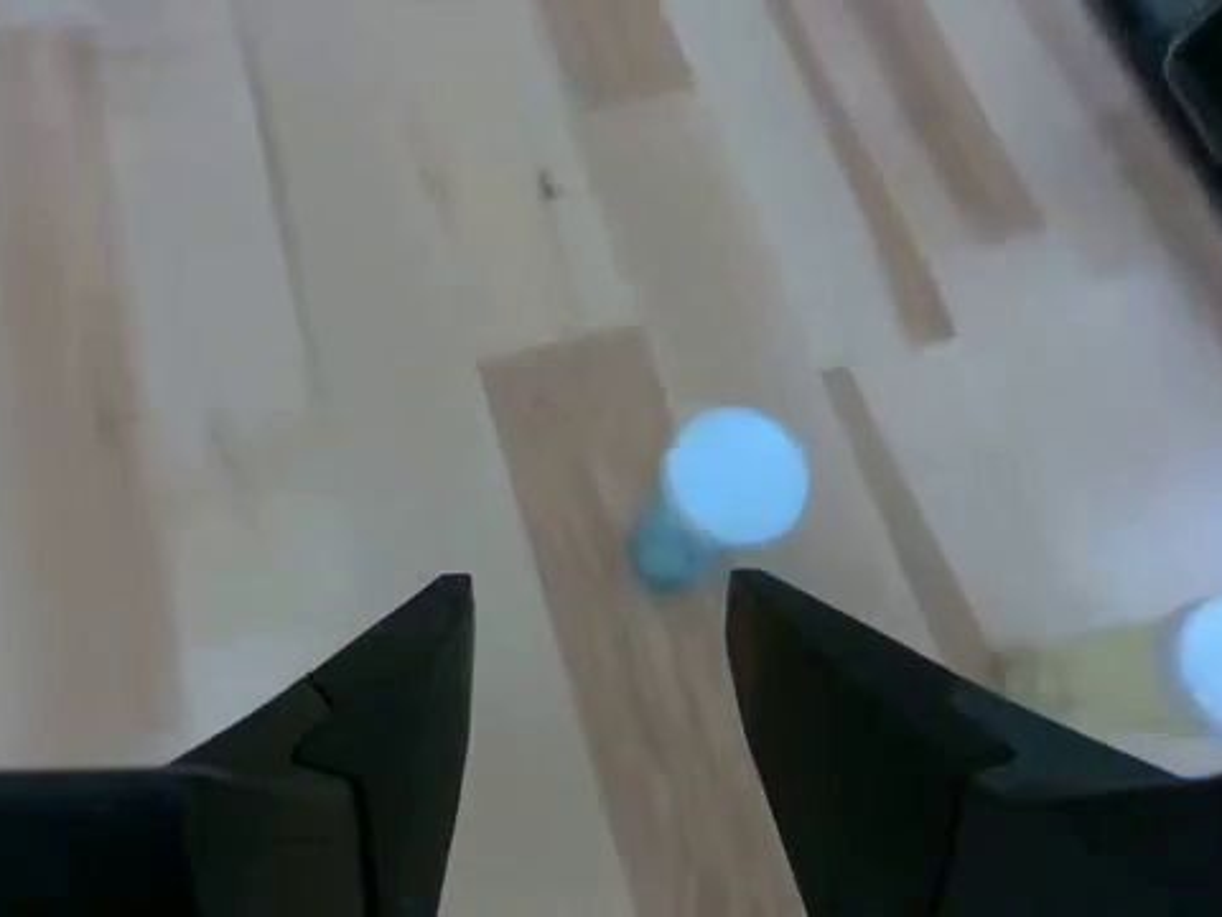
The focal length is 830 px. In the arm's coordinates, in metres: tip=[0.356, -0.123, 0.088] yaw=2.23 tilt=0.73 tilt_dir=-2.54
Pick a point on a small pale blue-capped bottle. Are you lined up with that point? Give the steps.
Small pale blue-capped bottle: pixel (734, 480)
Going straight down, the gripper lands at: (549, 694)
Gap right in the picture ≈ 0.031 m
Gap up in the picture ≈ 0.032 m
Picture right, in the arm's axes = (cos(yaw), sin(yaw)) = (cos(2.23), sin(2.23)) = (-0.612, 0.790)
Picture up, in the arm's axes = (-sin(yaw), cos(yaw)) = (-0.790, -0.612)
Move = gap right × picture right + gap up × picture up = 0.031 × (-0.612, 0.790) + 0.032 × (-0.790, -0.612) = (-0.044, 0.005) m
Goal = tip + move = (0.356, -0.123) + (-0.044, 0.005) = (0.312, -0.118) m
Distance to move = √((-0.044)² + 0.005²) = 0.044 m
Lined up (within 0.02 m)? 0.044 ≥ 0.02, so no
